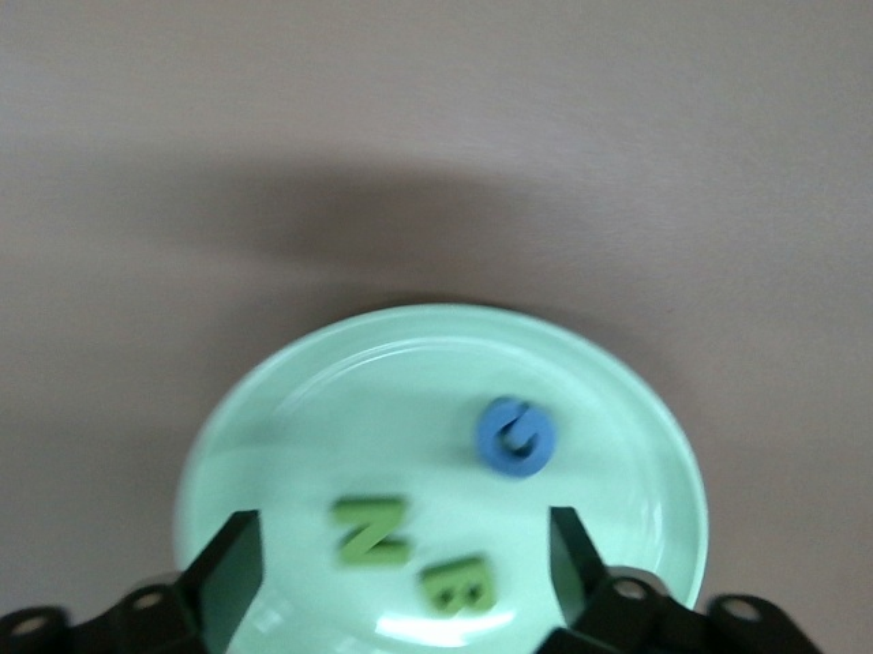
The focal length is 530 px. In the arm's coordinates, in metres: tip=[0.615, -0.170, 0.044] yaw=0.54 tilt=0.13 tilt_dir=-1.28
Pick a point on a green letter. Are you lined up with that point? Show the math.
Green letter: pixel (377, 517)
Spot straight below the gripper: (415, 448)
Gap right in the picture ≈ -0.016 m
Gap up in the picture ≈ -0.029 m
Picture right, in the arm's axes = (cos(yaw), sin(yaw)) = (cos(0.54), sin(0.54)) = (0.858, 0.514)
Picture up, in the arm's axes = (-sin(yaw), cos(yaw)) = (-0.514, 0.858)
Move = gap right × picture right + gap up × picture up = -0.016 × (0.858, 0.514) + (-0.029) × (-0.514, 0.858) = (0.001, -0.033) m
Target = tip + move = (0.615, -0.170) + (0.001, -0.033) = (0.616, -0.203) m
Distance to move = √(0.001² + (-0.033)²) = 0.033 m
Lined up (within 0.02 m)? 0.033 ≥ 0.02, so no
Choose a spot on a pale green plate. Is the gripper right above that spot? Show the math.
Pale green plate: pixel (364, 409)
Spot straight below the gripper: (415, 448)
Gap right in the picture ≈ -0.019 m
Gap up in the picture ≈ 0.017 m
Picture right, in the arm's axes = (cos(yaw), sin(yaw)) = (cos(0.54), sin(0.54)) = (0.858, 0.514)
Picture up, in the arm's axes = (-sin(yaw), cos(yaw)) = (-0.514, 0.858)
Move = gap right × picture right + gap up × picture up = -0.019 × (0.858, 0.514) + 0.017 × (-0.514, 0.858) = (-0.025, 0.005) m
Target = tip + move = (0.615, -0.170) + (-0.025, 0.005) = (0.590, -0.165) m
Distance to move = √((-0.025)² + 0.005²) = 0.025 m
Lined up (within 0.02 m)? 0.025 ≥ 0.02, so no
